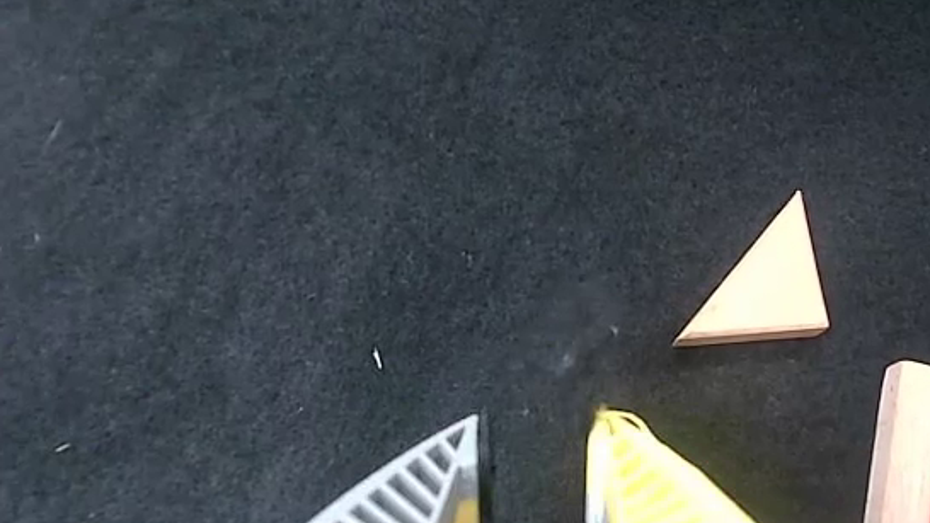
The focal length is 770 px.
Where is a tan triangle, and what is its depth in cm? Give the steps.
Position in the image: (758, 295)
Edges: (735, 267), (818, 334)
Size in pixels = √((818 − 735)² + (334 − 267)²) = 107 px
True size ≈ 2.4 cm
Depth = focal length × true size ÷ size in pixels = 770 × 2.4 ÷ 107 = 17.3 cm
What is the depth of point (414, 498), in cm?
11.5
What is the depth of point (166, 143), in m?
0.186
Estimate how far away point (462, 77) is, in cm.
19.6
